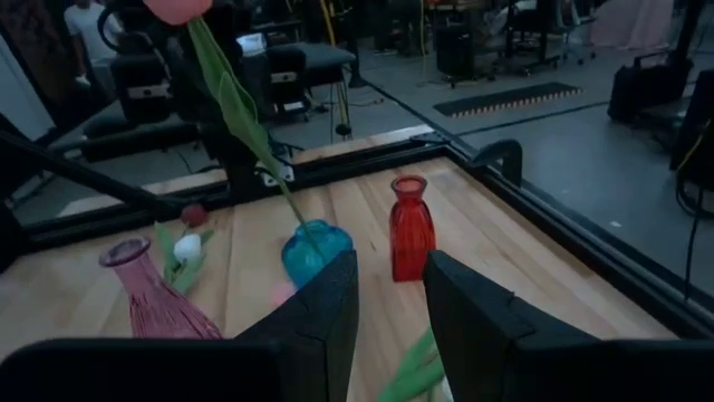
[request] Is the vases located at (413,241) sitting left or right of the fingertips?
[reply] Easy: right.
[request] Where along the depth axis is the vases located at (413,241), counting from the camera? No need to be exact.
[reply] I'd say 15 in.
